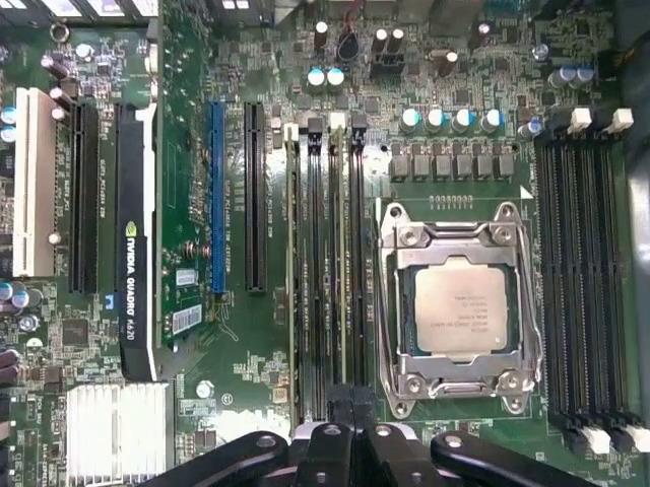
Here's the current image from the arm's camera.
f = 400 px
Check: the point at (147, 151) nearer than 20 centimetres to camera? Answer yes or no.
yes
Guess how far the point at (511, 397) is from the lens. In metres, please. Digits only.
0.192
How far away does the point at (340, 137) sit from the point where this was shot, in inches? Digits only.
7.2
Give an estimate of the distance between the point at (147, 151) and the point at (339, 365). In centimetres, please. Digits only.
12.4
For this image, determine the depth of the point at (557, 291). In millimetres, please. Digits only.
195
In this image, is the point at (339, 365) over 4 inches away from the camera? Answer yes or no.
yes
